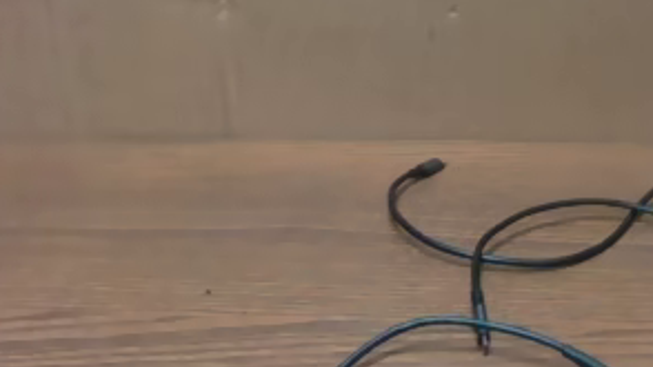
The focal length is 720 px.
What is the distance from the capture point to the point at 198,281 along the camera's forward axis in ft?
1.500

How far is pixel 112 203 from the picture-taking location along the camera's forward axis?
0.557 meters

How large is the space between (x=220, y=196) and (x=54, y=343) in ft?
0.586

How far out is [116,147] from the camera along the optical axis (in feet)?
2.123

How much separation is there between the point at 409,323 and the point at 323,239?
0.366 ft

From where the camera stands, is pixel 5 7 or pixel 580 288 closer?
pixel 580 288

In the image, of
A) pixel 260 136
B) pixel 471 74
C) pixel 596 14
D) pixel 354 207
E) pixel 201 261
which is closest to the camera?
pixel 201 261

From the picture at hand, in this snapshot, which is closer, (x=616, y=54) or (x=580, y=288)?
(x=580, y=288)

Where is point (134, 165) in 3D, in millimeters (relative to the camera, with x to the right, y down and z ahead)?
(-158, -15, 612)

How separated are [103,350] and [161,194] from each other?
0.592 feet

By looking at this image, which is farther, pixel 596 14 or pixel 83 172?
pixel 83 172

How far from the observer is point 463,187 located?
547 mm

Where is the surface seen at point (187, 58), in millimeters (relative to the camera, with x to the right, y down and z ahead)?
(-118, -108, 632)

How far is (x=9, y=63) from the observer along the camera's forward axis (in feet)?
2.157

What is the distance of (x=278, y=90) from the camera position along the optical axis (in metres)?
0.633

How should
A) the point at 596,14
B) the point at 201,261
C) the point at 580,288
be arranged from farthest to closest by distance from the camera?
the point at 596,14 → the point at 201,261 → the point at 580,288

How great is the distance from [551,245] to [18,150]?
1.532ft

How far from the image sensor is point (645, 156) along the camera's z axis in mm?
578

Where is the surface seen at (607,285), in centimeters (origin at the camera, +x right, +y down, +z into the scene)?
(17.0, 6.2, 42.4)

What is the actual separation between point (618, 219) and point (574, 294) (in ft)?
0.338

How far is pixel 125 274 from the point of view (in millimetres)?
467

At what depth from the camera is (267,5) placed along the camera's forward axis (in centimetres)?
60.2

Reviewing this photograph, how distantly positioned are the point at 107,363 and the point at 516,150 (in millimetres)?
367
